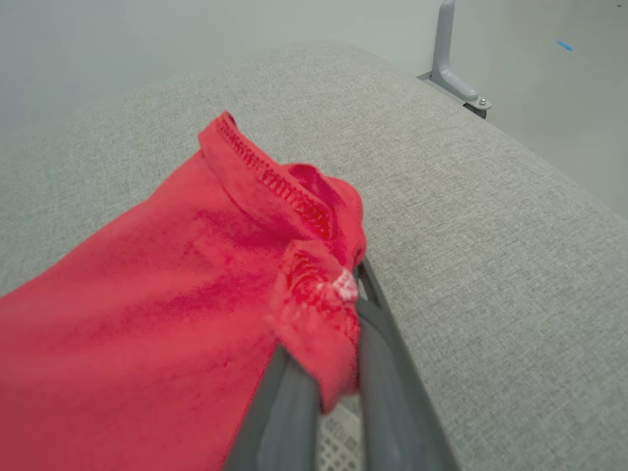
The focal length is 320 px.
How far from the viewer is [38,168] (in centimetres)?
24.0

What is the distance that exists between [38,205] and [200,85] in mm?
172

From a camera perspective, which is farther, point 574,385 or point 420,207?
point 420,207

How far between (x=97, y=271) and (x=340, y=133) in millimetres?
170

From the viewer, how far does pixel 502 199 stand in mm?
180

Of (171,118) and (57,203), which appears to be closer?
(57,203)

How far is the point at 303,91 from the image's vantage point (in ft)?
0.91

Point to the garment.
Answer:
[139,314]

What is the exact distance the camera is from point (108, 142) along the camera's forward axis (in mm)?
253

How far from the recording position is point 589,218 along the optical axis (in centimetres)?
16.6

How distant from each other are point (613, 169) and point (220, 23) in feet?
2.90

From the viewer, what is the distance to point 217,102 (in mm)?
277

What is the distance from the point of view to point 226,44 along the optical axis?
0.61 meters

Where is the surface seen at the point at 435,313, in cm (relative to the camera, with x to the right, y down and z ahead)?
(5.4, 3.5, 14.1)

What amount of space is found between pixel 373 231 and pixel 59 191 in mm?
208

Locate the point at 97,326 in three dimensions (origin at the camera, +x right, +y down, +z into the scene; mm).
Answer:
(-95, 40, 144)

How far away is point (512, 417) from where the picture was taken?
11.3 cm

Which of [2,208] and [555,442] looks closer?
[555,442]
